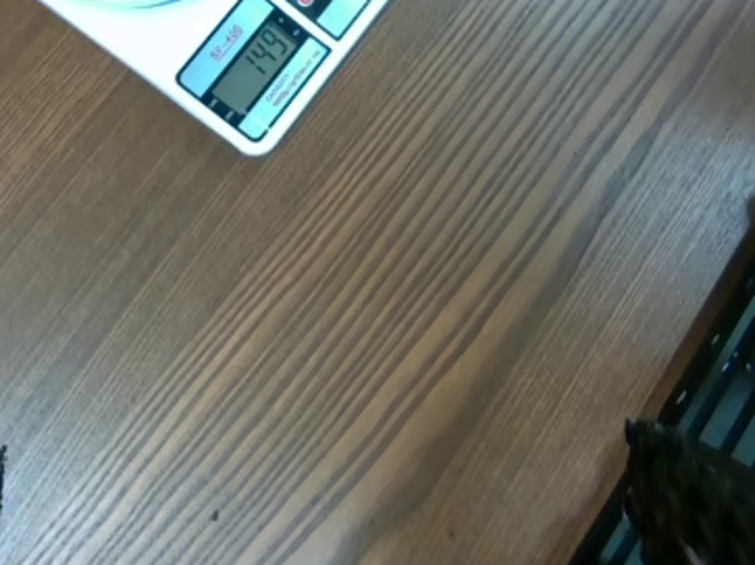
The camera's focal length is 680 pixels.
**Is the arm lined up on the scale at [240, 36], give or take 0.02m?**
no

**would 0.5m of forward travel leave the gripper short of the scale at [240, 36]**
no

